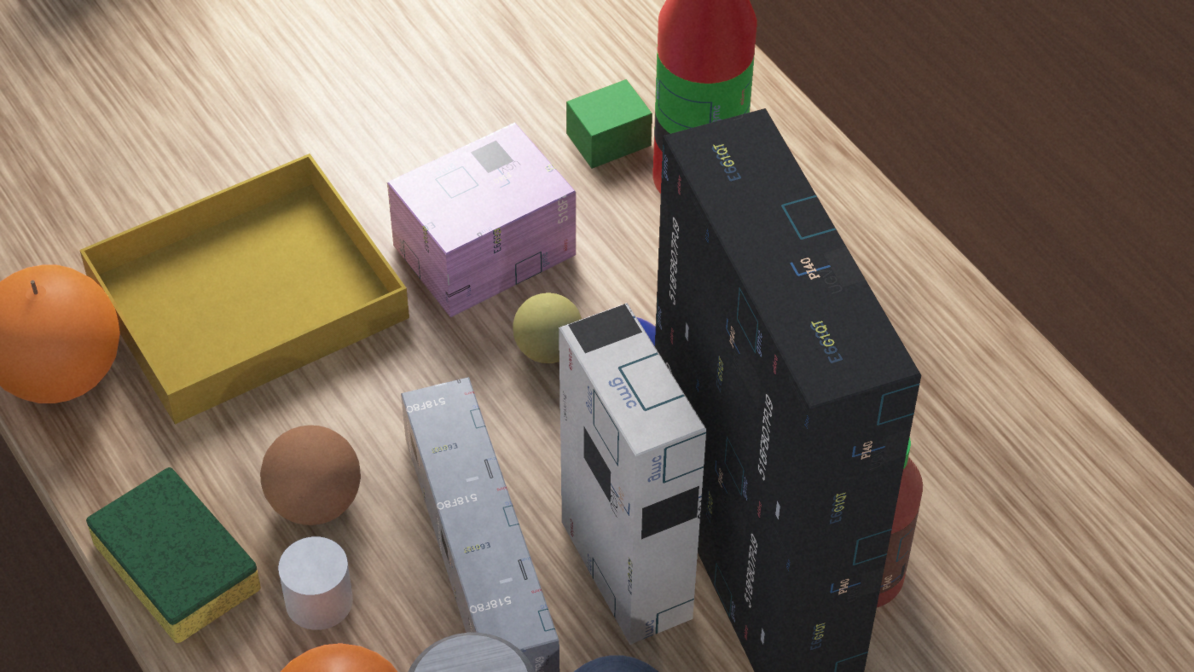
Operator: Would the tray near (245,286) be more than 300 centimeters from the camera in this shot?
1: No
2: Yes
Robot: 1: No
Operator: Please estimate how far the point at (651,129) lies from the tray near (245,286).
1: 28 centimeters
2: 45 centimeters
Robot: 1: 28 centimeters
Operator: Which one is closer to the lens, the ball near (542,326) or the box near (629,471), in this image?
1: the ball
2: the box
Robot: 2: the box
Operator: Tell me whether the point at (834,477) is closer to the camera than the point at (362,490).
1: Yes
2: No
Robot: 1: Yes
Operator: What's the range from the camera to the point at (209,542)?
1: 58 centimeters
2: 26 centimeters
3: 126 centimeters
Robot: 3: 126 centimeters
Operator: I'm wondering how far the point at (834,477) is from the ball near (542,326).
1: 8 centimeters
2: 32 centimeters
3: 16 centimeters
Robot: 2: 32 centimeters
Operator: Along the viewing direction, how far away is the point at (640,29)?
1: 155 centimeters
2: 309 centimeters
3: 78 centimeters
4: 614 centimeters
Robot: 1: 155 centimeters
